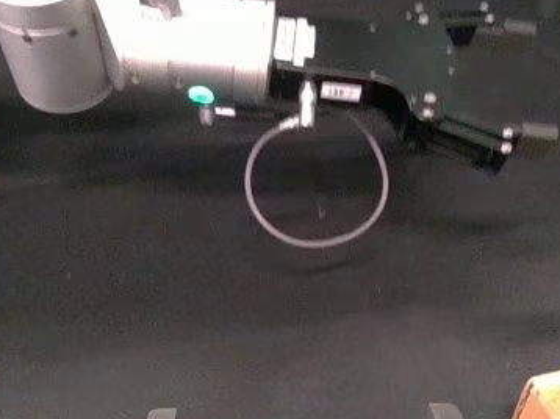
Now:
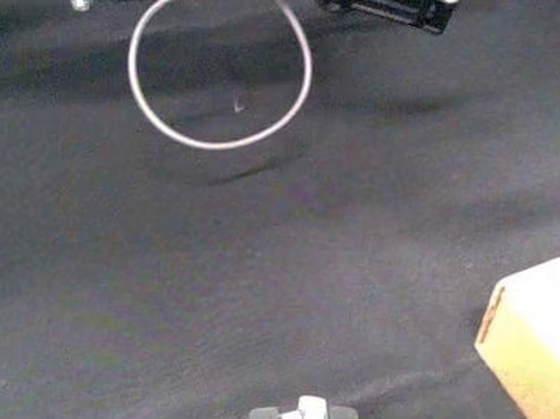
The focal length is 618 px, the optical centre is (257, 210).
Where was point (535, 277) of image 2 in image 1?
out of view
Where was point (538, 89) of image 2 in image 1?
out of view
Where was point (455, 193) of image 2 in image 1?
[501, 303]
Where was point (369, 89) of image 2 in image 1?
[433, 207]
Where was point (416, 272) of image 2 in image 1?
[463, 367]
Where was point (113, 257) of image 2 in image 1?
[213, 325]
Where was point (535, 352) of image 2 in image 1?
out of view
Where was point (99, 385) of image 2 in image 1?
out of view
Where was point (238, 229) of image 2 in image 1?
[316, 313]
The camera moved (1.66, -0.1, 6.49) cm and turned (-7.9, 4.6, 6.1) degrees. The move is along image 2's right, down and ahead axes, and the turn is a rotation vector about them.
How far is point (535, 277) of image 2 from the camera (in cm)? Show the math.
In image 1: out of view, so can't triangulate
Depth by eye ≈ 20.9 cm
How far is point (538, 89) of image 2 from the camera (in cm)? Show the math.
In image 1: out of view, so can't triangulate
Depth by eye ≈ 34.6 cm
